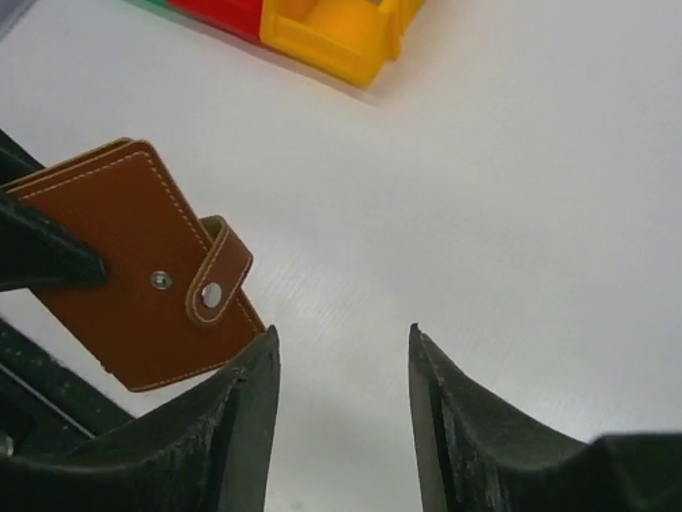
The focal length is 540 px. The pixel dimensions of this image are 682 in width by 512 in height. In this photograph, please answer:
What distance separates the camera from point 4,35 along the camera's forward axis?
0.624 meters

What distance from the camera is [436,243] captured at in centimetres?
45.4

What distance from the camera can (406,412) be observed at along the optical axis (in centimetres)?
41.0

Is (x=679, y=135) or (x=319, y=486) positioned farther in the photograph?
(x=679, y=135)

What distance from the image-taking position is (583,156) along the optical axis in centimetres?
46.0

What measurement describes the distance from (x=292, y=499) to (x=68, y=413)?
0.207 metres

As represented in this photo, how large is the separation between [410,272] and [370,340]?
67mm

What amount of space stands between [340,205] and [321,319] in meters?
0.105

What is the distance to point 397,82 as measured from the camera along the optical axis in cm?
51.5

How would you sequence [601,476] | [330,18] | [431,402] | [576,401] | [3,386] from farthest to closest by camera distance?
[330,18]
[3,386]
[576,401]
[431,402]
[601,476]

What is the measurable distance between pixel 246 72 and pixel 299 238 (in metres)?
0.192

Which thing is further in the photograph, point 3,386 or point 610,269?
point 3,386

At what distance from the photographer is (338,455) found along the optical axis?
40.7cm

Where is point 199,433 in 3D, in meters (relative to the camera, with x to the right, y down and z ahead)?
(-0.022, 0.027, 0.082)

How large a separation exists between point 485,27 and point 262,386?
0.494 metres

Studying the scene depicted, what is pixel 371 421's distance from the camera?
1.351 ft

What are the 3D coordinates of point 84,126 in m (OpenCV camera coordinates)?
(-0.259, -0.130, 0.553)

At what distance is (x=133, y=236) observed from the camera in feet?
0.662

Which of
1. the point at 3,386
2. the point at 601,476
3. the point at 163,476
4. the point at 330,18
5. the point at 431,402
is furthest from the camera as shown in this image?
the point at 330,18

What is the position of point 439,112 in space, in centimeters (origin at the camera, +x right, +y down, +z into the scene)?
(9.2, -13.4, 49.7)

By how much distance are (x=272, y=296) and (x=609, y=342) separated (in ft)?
0.906

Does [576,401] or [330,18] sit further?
[330,18]

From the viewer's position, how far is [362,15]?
54.3 centimetres
